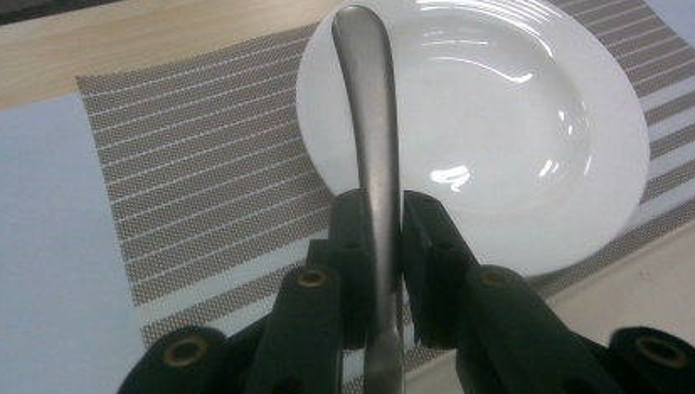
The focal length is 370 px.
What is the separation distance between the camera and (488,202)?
21.8cm

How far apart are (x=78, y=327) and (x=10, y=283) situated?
0.044 m

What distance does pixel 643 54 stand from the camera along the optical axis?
0.949ft

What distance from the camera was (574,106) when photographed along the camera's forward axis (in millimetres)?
235

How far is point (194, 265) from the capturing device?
0.653ft

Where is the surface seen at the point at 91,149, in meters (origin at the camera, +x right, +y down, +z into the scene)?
(-0.154, -0.029, 0.219)

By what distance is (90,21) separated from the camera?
28.3cm

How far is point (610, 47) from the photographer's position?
0.947ft

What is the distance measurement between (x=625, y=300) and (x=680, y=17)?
0.875 ft

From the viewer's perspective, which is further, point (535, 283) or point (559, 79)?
point (559, 79)

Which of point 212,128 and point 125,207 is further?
point 212,128

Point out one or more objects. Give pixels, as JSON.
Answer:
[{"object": "metal utensil handle", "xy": [371, 123]}]

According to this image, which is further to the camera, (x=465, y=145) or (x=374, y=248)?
(x=465, y=145)

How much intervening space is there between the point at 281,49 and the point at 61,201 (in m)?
0.167

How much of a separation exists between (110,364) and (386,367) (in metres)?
0.163

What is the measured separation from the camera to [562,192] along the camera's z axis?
0.694ft

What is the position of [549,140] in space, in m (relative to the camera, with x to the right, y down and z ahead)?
(0.131, -0.037, 0.236)

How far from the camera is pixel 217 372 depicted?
0.181 feet
